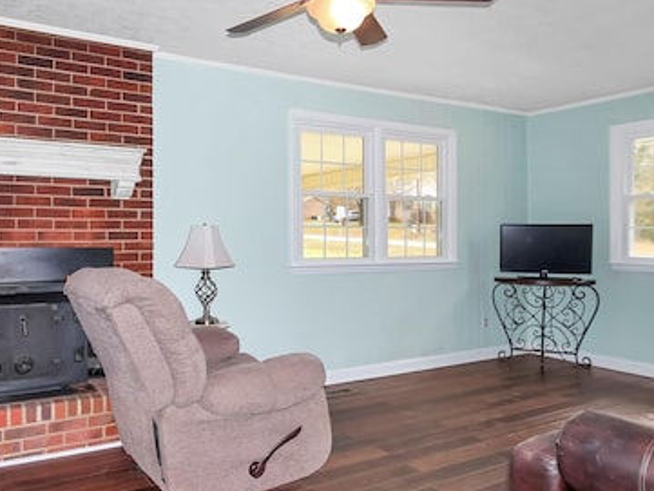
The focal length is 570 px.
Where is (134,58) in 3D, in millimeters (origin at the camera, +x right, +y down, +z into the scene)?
(-1310, -1262, 3817)

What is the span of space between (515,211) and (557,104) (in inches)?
42.9

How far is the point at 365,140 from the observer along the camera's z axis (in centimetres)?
521

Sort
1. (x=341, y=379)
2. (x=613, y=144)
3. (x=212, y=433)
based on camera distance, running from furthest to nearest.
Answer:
1. (x=613, y=144)
2. (x=341, y=379)
3. (x=212, y=433)

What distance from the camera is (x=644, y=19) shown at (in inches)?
152

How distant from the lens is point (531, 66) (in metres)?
4.73

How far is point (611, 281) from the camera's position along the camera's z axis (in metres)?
5.76

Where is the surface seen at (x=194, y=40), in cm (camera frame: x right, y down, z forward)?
(-88, -134, 377)

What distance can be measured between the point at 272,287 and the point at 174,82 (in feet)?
5.53

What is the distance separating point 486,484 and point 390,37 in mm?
2753

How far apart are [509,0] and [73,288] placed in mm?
2813

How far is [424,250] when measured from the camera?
224 inches

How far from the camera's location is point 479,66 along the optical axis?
4.67m

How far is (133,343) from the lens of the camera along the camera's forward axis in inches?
82.8

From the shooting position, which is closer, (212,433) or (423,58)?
(212,433)

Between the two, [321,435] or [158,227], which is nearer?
[321,435]

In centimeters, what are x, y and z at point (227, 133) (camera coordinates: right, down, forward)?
(-76, -84, 428)

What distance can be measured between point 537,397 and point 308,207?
229 cm

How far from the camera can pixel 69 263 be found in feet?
11.3

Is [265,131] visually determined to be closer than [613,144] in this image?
Yes

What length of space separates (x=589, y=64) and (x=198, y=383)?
13.2 feet

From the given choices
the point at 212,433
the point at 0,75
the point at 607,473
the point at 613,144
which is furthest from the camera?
the point at 613,144

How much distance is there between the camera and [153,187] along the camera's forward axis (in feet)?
12.7
